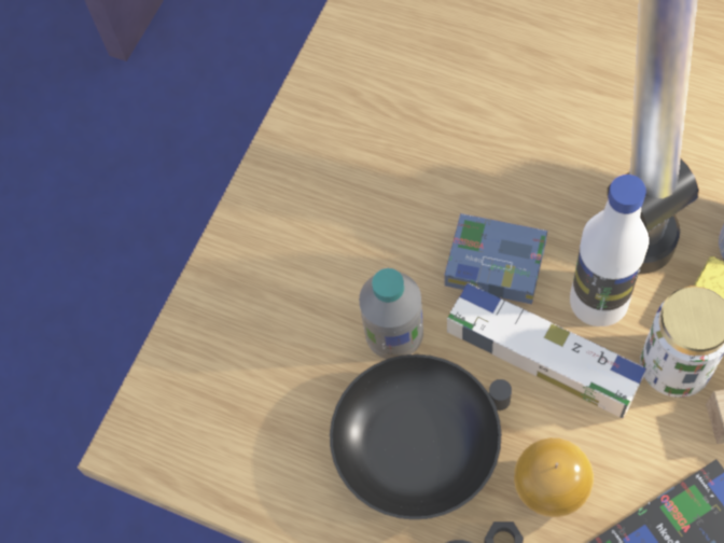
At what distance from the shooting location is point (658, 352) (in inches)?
43.43

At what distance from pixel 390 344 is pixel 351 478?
0.449ft

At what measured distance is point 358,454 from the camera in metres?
1.156

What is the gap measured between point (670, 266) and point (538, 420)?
8.66 inches

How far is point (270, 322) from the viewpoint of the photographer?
48.65 inches

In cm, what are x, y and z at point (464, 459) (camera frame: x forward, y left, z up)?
(115.1, -10.0, -18.3)

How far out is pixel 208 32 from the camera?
2.412 m

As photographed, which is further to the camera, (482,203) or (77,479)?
(77,479)

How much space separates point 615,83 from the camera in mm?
1331

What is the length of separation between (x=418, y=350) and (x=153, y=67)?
136.0cm

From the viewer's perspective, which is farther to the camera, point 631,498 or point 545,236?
point 545,236

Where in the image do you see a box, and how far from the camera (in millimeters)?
(545,350), 1160 millimeters

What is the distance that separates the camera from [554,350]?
3.803 ft

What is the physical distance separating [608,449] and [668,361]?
114mm

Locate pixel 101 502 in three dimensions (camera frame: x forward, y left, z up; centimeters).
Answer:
(200.6, 43.9, -39.0)

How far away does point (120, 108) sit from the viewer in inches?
92.47

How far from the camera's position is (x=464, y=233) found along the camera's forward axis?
4.042 feet
